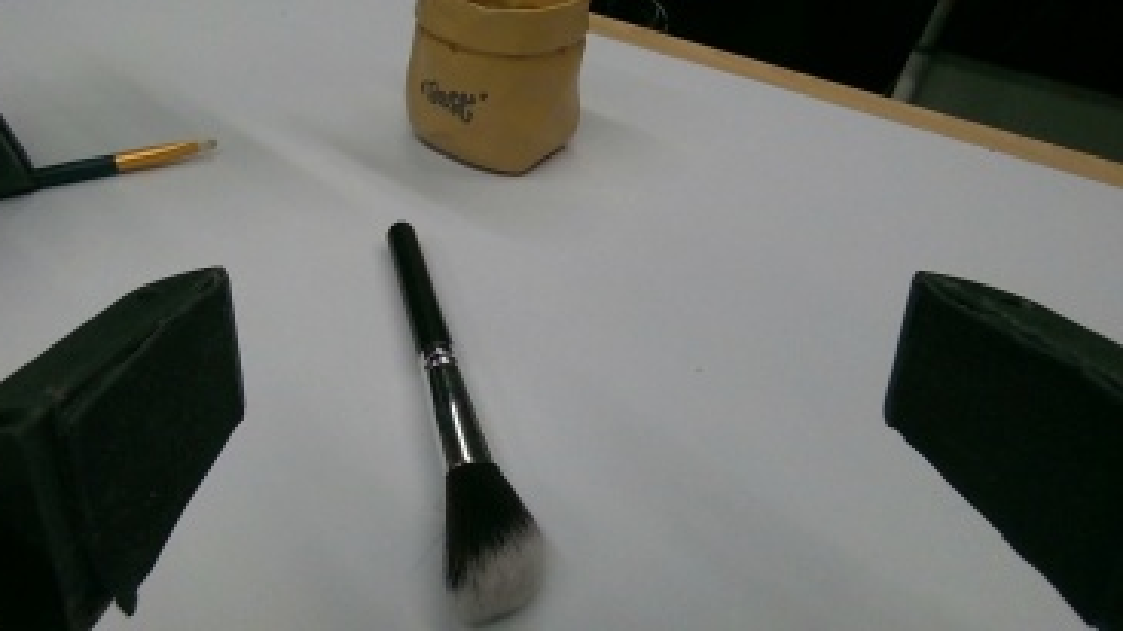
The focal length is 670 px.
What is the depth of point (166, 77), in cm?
38.2
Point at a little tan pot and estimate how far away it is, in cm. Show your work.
Location: (492, 80)
Edge pixels: (411, 57), (578, 74)
Apparent size = sqrt((578 - 411)**2 + (74 - 57)**2) = 168 px
Actual size ~ 7.6 cm
Distance = focal length * actual size / apparent size = 670 * 7.6 / 168 = 30.3 cm
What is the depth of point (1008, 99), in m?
1.375
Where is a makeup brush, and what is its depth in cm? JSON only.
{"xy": [492, 531], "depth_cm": 14.9}
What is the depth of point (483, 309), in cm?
23.5
